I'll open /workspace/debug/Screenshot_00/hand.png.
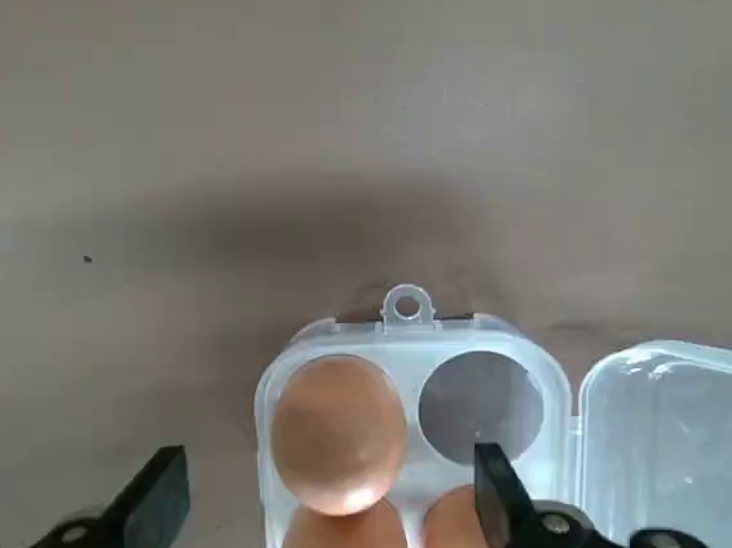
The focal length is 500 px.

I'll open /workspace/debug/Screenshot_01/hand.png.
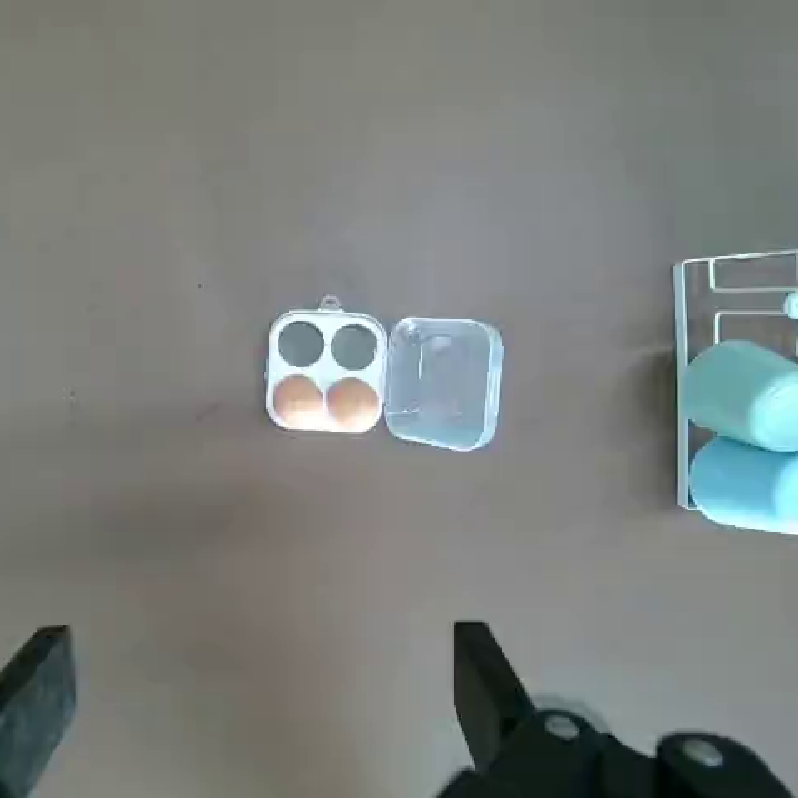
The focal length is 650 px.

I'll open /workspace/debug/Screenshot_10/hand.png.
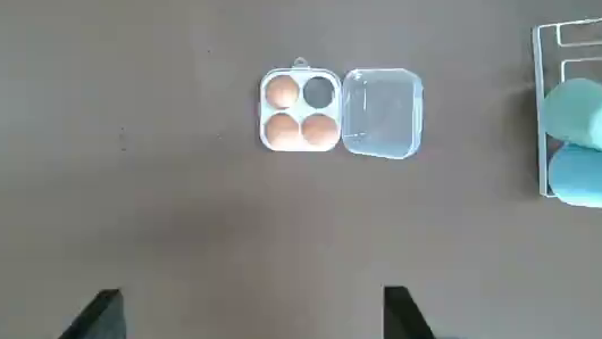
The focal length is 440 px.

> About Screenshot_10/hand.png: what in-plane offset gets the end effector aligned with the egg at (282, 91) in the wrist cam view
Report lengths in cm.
0.7 centimeters to the right and 6.4 centimeters up to line up with the egg at (282, 91).
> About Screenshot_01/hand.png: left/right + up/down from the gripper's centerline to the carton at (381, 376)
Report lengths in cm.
Move 7.3 centimeters to the right and 3.0 centimeters up.
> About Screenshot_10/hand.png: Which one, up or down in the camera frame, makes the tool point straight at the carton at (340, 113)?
In the picture, up.
